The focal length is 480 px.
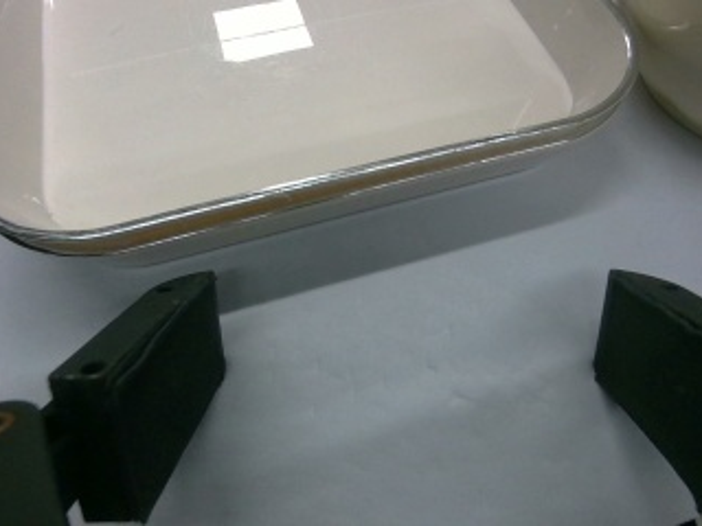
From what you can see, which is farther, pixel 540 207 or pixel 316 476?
pixel 540 207

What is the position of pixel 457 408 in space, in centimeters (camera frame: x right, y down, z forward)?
(2.5, 3.4, 10.9)

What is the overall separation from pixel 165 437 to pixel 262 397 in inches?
1.49

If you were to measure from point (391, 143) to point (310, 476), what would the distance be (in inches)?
3.60

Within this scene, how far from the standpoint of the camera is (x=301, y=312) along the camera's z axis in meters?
0.12

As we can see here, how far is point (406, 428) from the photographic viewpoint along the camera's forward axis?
107mm

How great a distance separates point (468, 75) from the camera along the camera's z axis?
0.497 ft

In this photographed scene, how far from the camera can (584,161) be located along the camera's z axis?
141mm

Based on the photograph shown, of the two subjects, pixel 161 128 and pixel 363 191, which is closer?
pixel 363 191

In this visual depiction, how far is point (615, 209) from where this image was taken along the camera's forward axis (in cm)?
13.3

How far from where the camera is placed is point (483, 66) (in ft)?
0.50

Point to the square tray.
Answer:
[42, 226]

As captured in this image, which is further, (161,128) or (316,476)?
(161,128)

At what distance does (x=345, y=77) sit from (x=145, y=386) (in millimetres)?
115

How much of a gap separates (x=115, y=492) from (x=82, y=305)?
58mm

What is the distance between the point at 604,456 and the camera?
0.10 m

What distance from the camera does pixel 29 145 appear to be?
0.406 feet

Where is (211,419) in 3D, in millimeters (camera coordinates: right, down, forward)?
(-31, 36, 109)
